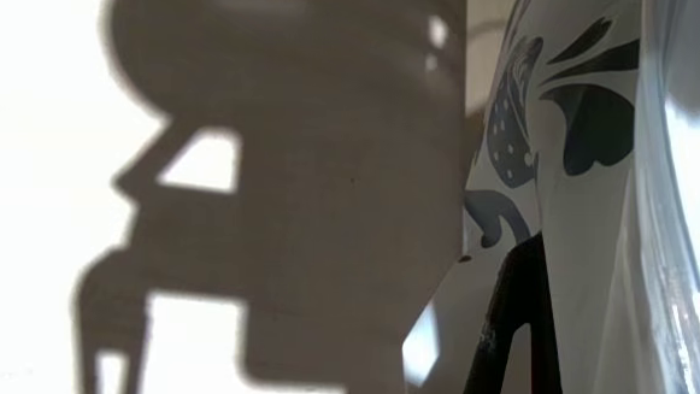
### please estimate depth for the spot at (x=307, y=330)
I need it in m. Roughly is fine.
0.27 metres

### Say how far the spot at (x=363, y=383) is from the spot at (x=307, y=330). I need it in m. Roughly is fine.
0.03 metres

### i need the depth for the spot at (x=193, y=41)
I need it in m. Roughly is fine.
0.30 metres

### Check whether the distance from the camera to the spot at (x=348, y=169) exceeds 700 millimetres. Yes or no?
no

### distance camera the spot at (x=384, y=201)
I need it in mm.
294 millimetres

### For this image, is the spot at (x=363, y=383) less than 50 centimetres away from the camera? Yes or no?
yes

